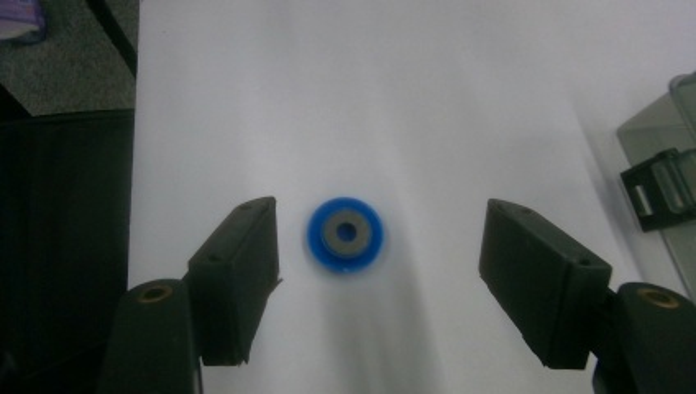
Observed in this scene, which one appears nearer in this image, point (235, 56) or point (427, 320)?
point (427, 320)

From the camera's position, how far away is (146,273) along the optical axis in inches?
5.07

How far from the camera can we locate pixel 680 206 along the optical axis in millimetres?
130

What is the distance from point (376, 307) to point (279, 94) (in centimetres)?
9.8

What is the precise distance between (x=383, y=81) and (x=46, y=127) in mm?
205

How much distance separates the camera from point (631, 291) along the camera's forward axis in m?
0.062

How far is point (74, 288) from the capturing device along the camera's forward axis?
0.589 ft

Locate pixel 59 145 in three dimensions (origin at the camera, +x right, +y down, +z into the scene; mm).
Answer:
(-170, -31, 209)

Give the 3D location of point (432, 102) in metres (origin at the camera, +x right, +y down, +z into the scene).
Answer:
(0.039, -0.043, 0.162)

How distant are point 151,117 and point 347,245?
98 millimetres

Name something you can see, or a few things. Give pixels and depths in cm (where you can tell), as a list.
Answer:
- blue ring [345,232]
- box [662,186]: 13.5 cm

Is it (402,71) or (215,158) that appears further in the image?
(402,71)

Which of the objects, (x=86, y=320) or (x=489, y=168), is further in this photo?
(x=86, y=320)

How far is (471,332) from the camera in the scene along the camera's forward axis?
13.0 cm

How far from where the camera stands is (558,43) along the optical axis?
18.1 cm

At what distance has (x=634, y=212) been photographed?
0.151 m

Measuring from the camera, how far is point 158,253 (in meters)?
0.131

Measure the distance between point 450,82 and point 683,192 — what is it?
0.322ft
